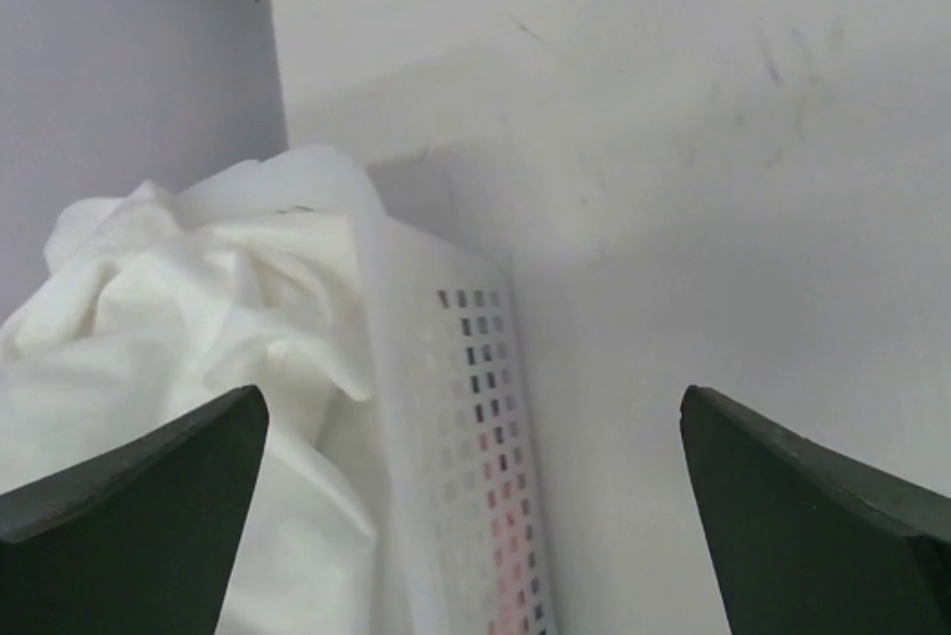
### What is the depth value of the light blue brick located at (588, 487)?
can't see any light blue brick

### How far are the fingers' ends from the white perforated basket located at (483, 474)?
around 11.4 cm

